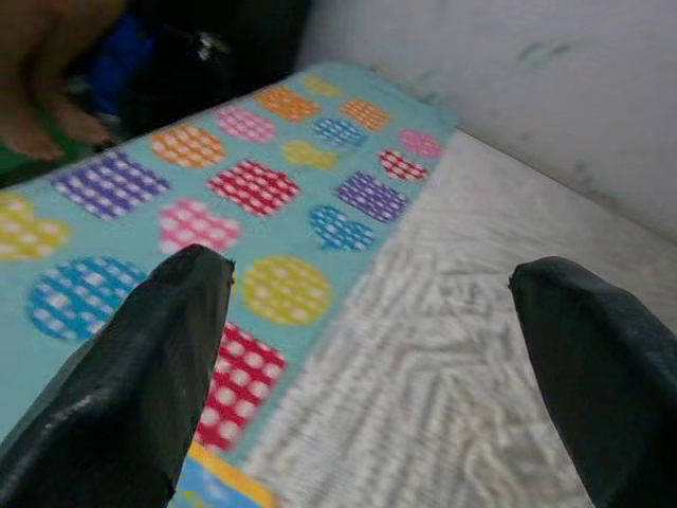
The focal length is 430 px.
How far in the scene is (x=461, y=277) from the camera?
0.77m

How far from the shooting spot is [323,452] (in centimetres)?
47.2

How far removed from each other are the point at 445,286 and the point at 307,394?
0.34m

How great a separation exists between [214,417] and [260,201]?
38.4cm

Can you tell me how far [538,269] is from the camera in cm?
9.2

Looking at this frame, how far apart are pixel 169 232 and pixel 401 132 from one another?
69.1cm

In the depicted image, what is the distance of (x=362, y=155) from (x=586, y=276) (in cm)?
91.2

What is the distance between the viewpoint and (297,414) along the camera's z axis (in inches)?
19.46

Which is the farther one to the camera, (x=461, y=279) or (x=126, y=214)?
(x=461, y=279)

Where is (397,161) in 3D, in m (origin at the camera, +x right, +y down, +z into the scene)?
(0.137, -0.209, 1.002)

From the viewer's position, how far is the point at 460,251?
2.733ft

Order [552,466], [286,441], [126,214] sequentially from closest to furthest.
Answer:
[286,441] → [552,466] → [126,214]

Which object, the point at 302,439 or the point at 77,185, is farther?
the point at 77,185

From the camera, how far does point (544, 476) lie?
53.4 cm

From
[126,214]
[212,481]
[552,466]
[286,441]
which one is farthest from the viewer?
[126,214]

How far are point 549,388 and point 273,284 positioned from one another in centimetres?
54.8

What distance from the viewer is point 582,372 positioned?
0.08m

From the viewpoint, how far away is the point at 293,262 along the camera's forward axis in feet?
2.17

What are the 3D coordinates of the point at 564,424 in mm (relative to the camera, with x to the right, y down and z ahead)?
(44, 33, 83)

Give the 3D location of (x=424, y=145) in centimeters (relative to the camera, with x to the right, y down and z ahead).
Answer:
(22.2, -27.1, 110.6)

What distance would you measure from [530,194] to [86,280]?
1.02m

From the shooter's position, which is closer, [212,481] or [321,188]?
[212,481]

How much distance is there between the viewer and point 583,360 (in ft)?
0.25
